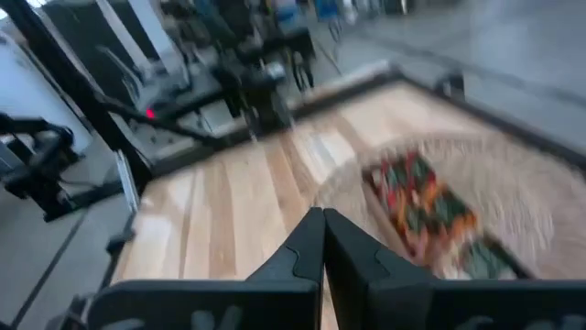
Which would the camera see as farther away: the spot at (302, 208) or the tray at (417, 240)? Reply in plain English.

Given the spot at (302, 208) and the tray at (417, 240), the farther one from the lens is the spot at (302, 208).

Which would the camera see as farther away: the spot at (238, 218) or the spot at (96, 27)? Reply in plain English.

Given the spot at (238, 218) and the spot at (96, 27), the farther one from the lens is the spot at (96, 27).

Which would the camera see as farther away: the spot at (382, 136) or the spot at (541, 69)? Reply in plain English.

Given the spot at (382, 136) and the spot at (541, 69), the farther one from the lens is the spot at (541, 69).

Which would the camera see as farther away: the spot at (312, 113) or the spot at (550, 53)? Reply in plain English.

Given the spot at (312, 113) and the spot at (550, 53), the farther one from the lens is the spot at (550, 53).

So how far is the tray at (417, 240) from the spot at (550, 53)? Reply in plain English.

The direct distance between the tray at (417, 240) and the spot at (550, 53) works out to 118.7 inches.

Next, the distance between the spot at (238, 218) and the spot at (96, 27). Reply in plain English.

Between the spot at (238, 218) and the spot at (96, 27), the distance is 145.0 inches.

